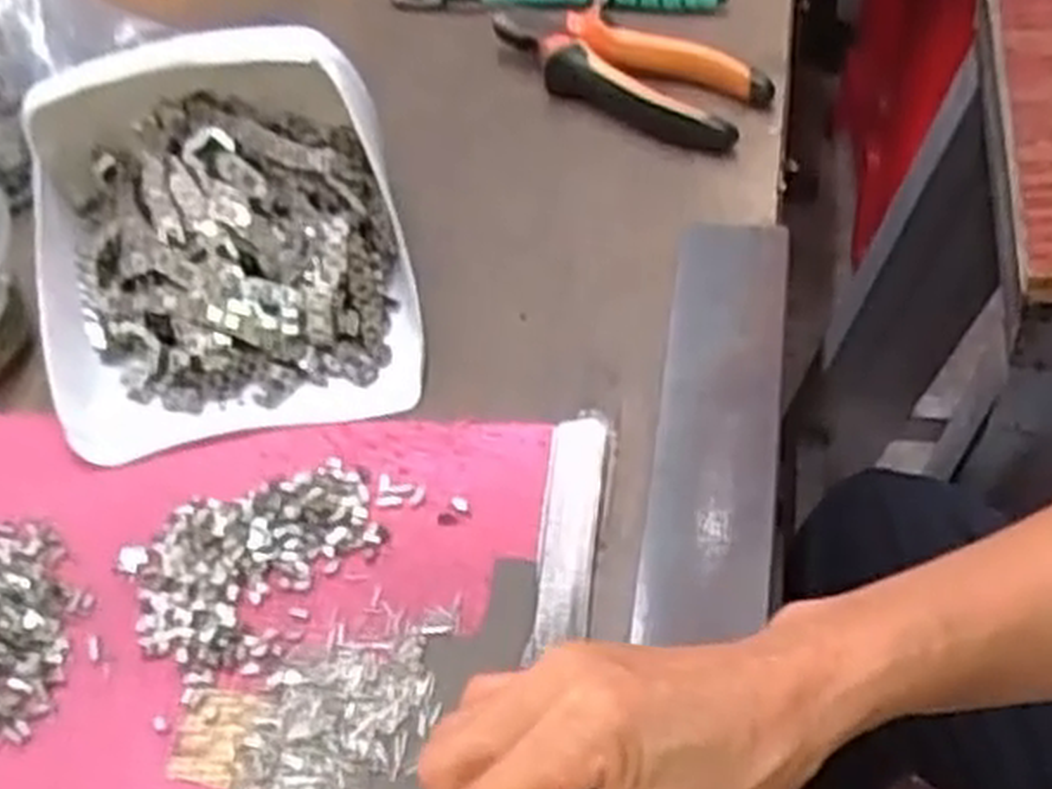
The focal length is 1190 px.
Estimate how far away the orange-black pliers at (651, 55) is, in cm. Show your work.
Opposite edges: (493, 18), (766, 108)
Physical span across the view ≈ 14.5 cm
Span in the image = √((766 − 493)² + (108 − 18)²) = 287 px
Depth = focal length × physical span ÷ span in the image = 1190 × 14.5 ÷ 287 = 60.1 cm
